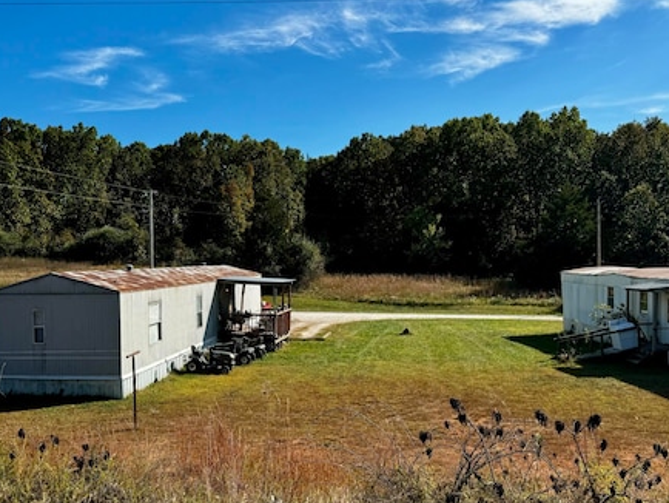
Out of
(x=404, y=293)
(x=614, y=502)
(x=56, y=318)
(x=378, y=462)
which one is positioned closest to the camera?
(x=614, y=502)

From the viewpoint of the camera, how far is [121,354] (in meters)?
13.7

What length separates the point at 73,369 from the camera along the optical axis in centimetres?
1379

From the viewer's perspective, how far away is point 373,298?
3790cm

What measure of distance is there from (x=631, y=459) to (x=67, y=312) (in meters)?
11.2

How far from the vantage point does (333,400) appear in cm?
1318

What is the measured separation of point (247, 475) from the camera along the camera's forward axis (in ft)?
20.1

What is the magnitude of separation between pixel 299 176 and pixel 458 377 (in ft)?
148

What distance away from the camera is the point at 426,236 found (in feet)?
160

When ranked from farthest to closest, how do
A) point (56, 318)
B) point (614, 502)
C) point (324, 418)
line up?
point (56, 318) → point (324, 418) → point (614, 502)

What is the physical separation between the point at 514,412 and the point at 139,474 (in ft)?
27.8

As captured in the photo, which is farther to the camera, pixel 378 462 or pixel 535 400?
pixel 535 400

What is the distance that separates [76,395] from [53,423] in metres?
2.54

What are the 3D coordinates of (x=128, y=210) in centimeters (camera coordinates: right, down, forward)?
(-1847, -366, 5627)

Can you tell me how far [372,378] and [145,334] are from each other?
5.62 meters

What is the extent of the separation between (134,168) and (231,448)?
5864cm

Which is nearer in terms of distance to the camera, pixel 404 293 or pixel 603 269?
pixel 603 269

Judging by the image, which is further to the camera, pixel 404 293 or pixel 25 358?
pixel 404 293

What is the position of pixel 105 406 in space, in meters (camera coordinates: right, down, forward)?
(-4.77, 3.23, 12.87)

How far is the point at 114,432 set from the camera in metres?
10.4

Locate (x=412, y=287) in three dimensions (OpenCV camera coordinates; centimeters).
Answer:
(474, 227, 3999)

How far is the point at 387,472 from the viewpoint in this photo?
17.1 feet

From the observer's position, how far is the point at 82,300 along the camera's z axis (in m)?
13.8
